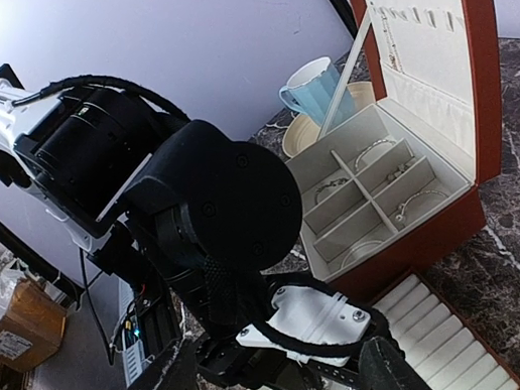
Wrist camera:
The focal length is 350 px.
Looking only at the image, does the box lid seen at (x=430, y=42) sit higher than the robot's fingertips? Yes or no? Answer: Yes
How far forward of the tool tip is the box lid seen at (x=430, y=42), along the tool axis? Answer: 251 millimeters
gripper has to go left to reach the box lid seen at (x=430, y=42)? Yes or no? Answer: No
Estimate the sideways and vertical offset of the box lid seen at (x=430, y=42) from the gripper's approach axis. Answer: Right: 143 millimeters / up: 80 millimeters
